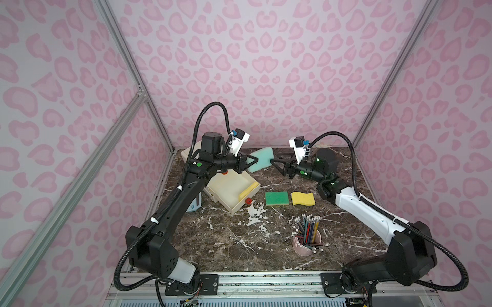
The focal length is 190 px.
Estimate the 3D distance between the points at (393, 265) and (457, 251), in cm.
43.5
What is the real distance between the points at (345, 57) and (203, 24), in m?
0.63
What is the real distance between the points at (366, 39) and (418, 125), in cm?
42.6
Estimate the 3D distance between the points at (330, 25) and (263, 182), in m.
0.77
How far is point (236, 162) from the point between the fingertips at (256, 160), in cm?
10.3
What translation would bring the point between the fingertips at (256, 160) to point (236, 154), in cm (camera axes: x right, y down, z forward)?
-7.3, -2.0, -7.7
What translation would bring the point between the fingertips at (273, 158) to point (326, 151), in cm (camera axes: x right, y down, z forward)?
15.9, -1.8, -12.7
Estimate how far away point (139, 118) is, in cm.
95.2
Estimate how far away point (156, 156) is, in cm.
113.1
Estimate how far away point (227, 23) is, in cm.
77.5
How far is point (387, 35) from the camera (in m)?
0.80
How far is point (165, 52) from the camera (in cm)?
84.6
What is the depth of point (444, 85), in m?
0.70
